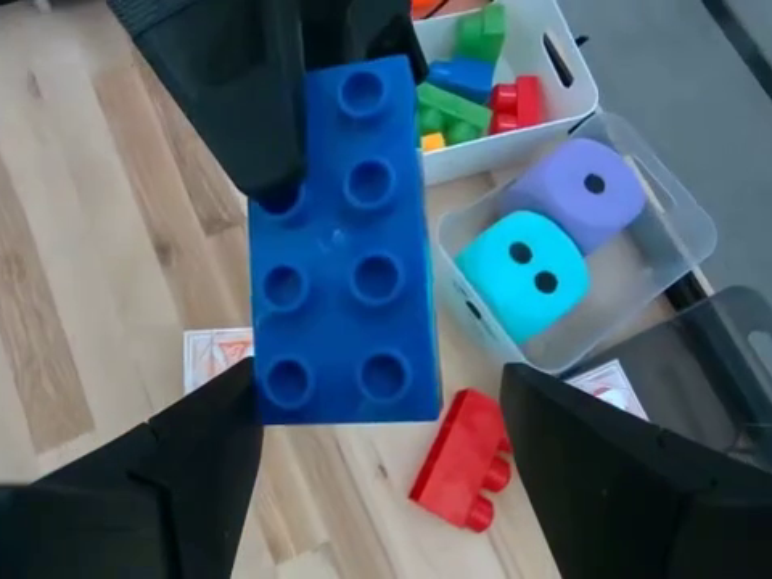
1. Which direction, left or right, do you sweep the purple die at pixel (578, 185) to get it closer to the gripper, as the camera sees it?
left
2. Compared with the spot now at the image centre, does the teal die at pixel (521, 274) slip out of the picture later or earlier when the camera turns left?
earlier
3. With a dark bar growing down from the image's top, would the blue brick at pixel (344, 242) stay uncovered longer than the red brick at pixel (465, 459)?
no
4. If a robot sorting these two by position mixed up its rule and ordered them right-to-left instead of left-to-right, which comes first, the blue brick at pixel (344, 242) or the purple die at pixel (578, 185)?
the purple die
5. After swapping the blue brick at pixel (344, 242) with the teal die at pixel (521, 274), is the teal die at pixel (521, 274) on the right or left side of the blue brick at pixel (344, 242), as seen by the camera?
left
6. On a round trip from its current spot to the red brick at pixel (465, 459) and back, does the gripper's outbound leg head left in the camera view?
no
